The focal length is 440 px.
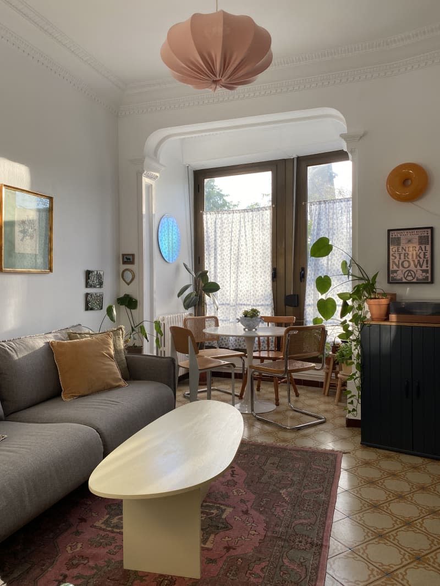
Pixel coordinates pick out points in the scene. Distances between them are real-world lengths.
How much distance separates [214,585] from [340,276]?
13.1 feet

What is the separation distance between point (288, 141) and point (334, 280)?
1.76 metres

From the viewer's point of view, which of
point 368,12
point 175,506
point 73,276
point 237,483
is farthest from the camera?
point 73,276

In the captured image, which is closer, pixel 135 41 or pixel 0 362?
pixel 0 362

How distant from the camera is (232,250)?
5.90m

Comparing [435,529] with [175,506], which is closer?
[175,506]

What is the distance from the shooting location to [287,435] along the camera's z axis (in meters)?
3.62

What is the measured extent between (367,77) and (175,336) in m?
2.95

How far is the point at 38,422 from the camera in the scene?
2602 mm

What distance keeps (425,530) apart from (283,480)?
2.83 ft

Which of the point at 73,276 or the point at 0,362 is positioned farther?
the point at 73,276

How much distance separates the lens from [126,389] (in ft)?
10.5

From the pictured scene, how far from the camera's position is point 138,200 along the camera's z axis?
4660mm

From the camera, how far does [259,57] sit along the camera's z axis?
2.42 meters

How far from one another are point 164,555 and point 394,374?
2182 mm

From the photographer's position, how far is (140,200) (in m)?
4.65

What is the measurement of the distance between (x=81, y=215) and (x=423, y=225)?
3.03m

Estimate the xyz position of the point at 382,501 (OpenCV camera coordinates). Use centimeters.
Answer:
(94, 121, 252)

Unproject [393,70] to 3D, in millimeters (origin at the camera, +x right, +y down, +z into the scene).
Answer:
(1482, -1903, 3719)

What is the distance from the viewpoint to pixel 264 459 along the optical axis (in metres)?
3.12

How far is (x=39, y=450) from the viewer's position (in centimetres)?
212

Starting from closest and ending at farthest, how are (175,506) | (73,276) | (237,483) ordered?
1. (175,506)
2. (237,483)
3. (73,276)

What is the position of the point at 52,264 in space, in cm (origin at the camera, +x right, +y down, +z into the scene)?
(-142, -24, 370)
